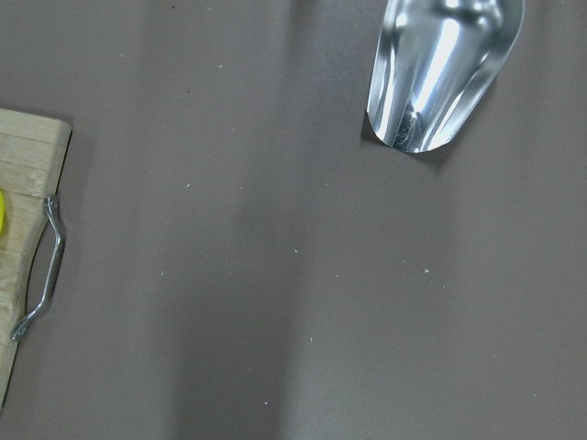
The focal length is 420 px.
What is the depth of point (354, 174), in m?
0.345
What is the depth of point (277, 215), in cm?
34.5
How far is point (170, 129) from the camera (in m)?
0.356
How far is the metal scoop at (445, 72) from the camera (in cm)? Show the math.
True size ≈ 9.2 cm
Edges: (375, 59), (493, 81)
Size in the image = √((493 - 375)² + (81 - 59)²) = 120 px
Depth = focal length × true size / size in the image = 420 × 9.2 / 120 = 32.2 cm
